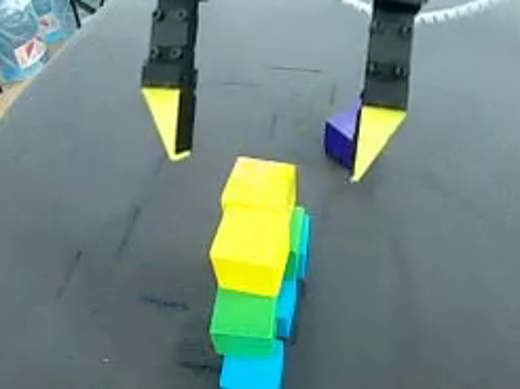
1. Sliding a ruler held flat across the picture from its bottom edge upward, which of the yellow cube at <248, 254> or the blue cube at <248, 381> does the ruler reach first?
the blue cube
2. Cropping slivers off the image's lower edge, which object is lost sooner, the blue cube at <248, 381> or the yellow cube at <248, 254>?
the blue cube
